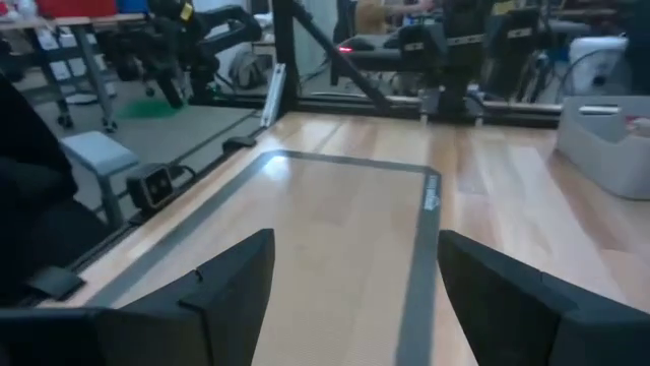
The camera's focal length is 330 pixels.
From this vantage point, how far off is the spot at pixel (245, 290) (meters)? 0.078m
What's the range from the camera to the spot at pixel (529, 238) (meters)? 0.358m
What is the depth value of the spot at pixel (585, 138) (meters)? 0.483m
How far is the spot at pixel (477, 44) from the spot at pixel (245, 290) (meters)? 0.549m
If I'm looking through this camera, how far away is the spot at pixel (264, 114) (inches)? 27.7in
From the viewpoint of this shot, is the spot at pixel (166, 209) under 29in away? yes
